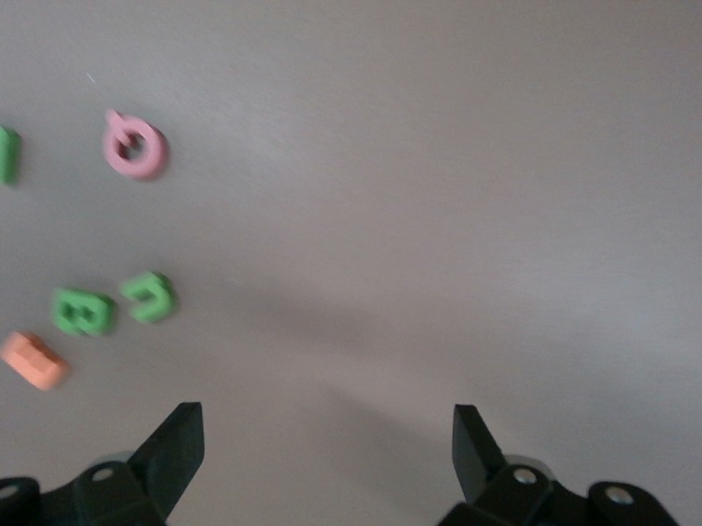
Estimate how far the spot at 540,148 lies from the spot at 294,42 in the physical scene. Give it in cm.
around 14.7cm
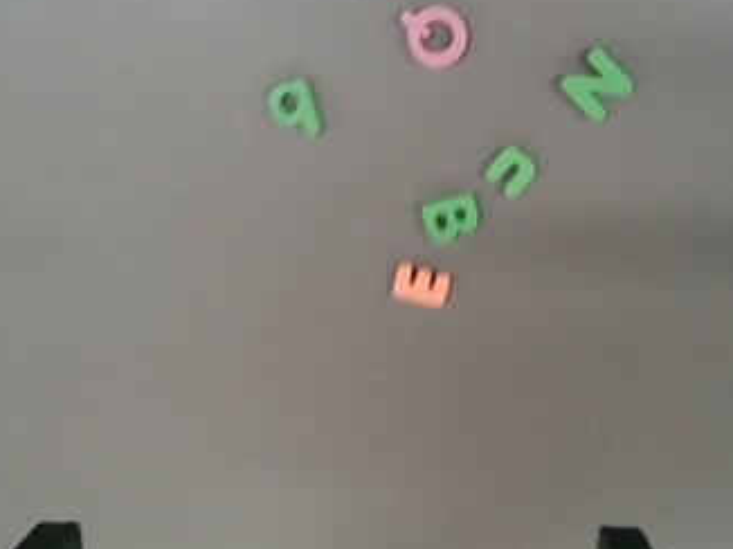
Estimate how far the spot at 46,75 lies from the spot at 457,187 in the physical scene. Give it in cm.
around 24.7cm
